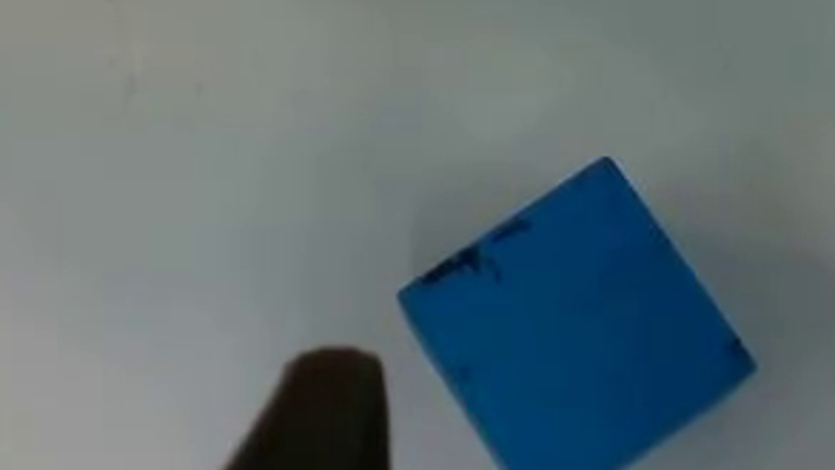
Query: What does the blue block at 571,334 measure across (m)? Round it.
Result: 0.05 meters
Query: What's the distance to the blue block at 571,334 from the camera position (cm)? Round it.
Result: 33 centimeters
